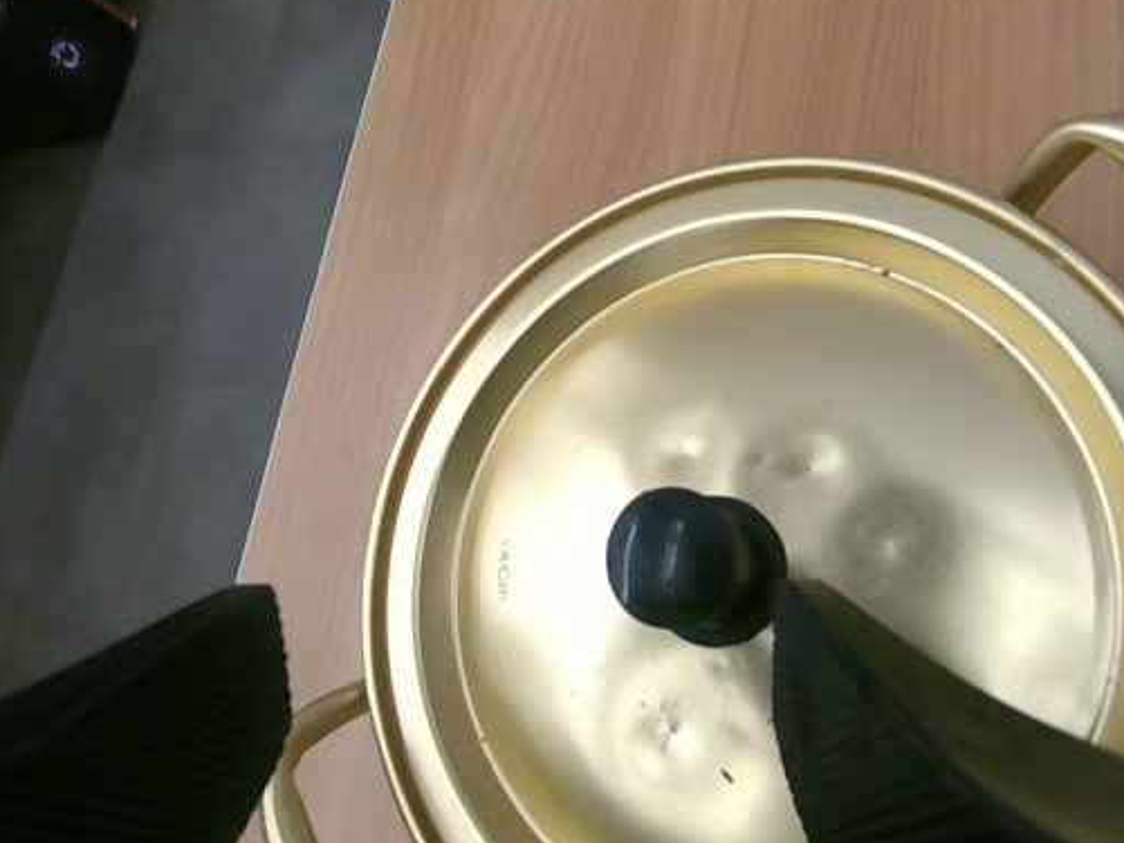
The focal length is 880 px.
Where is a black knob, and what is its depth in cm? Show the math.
Pixel: (692, 561)
Opposite edges: (672, 630), (716, 498)
Apparent size = √((716 - 672)² + (630 - 498)²) = 139 px
Actual size ≈ 2.3 cm
Distance = focal length × actual size / apparent size = 880 × 2.3 / 139 = 14.6 cm
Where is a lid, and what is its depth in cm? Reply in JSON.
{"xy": [862, 353], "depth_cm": 17.0}
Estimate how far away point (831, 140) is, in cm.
26.5
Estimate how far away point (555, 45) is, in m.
0.33
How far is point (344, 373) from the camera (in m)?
0.33
